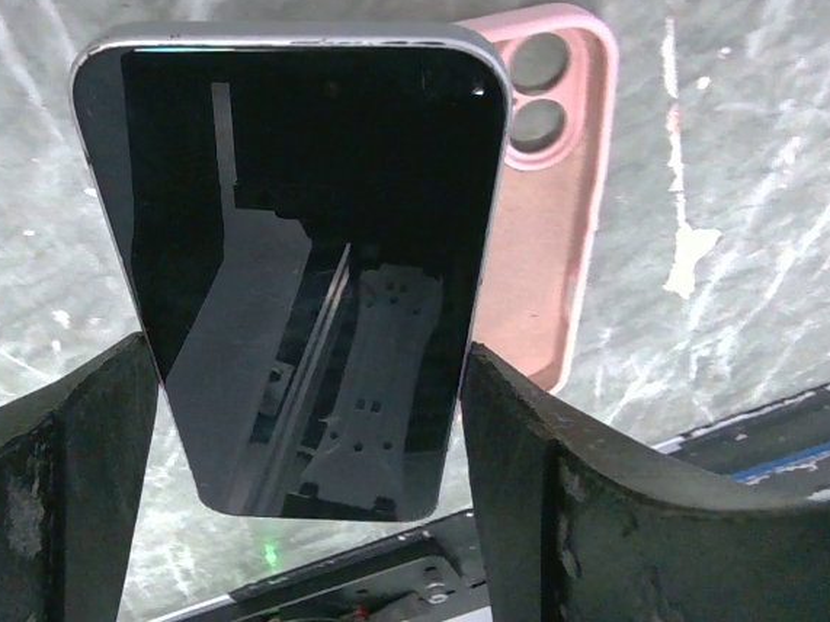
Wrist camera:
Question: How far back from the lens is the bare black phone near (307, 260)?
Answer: 119 millimetres, roughly.

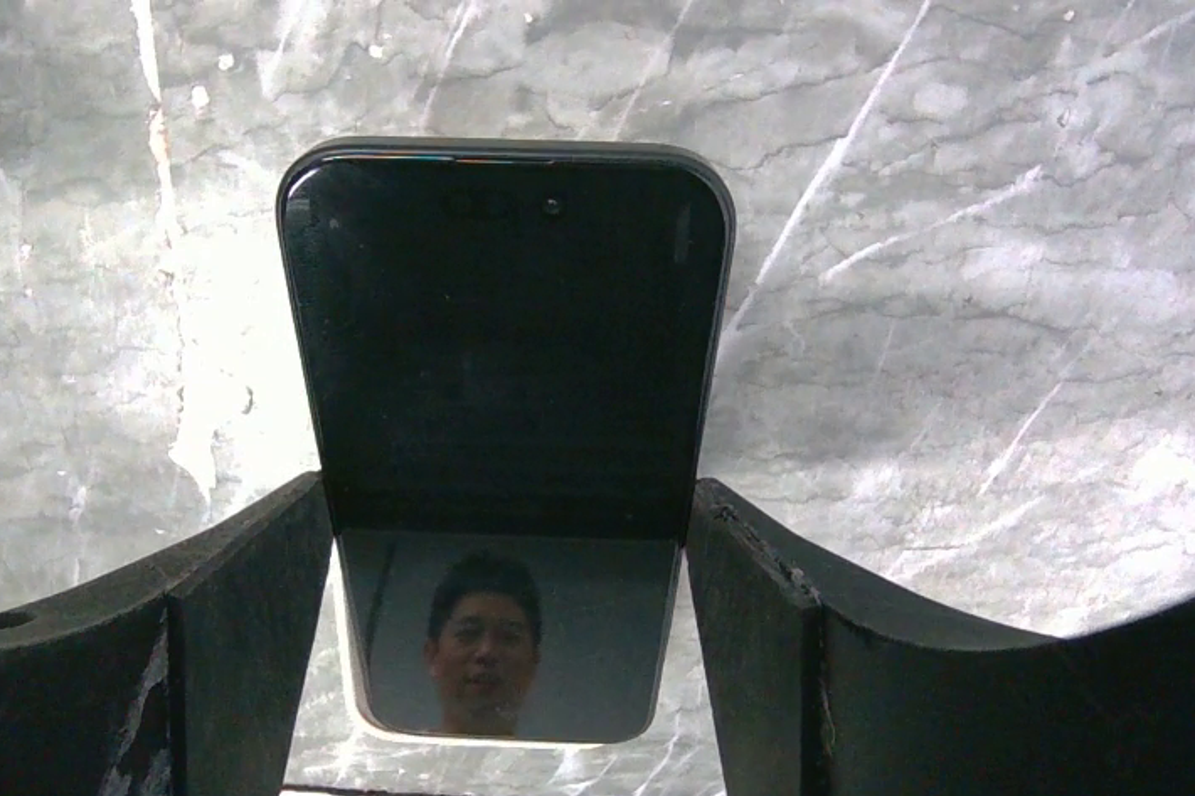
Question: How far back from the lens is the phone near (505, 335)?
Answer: 123 millimetres, roughly.

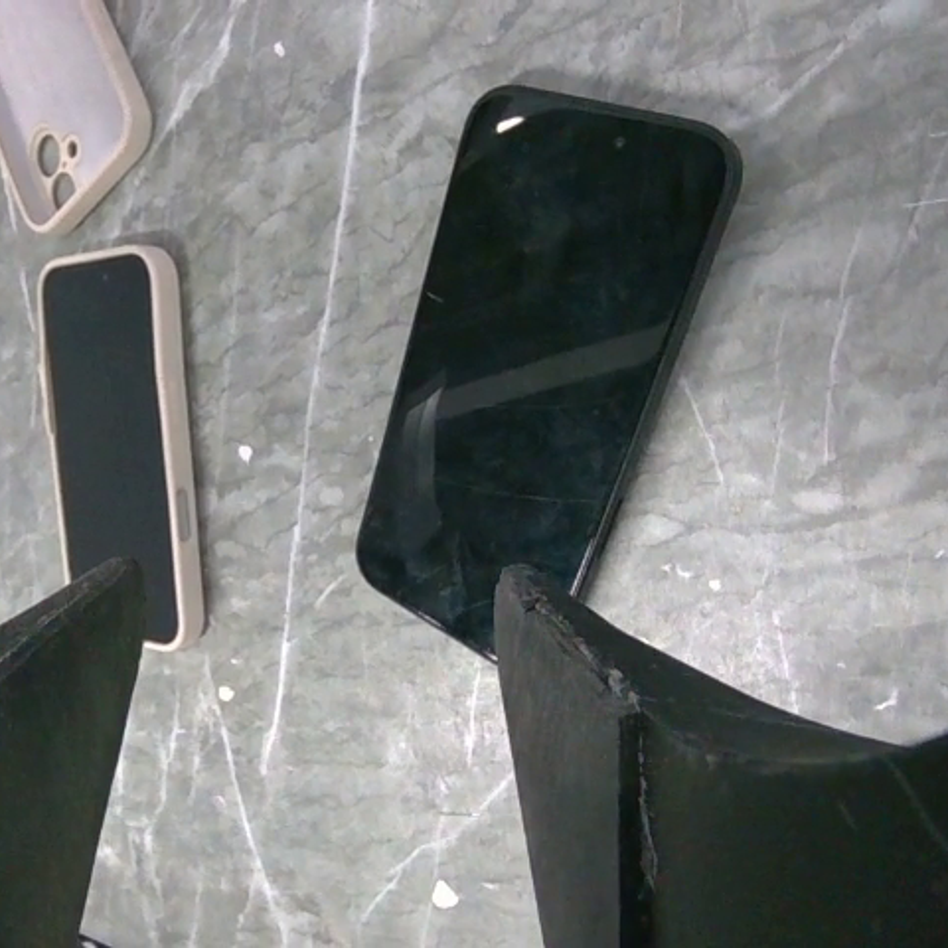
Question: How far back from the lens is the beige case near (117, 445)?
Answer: 325 millimetres, roughly.

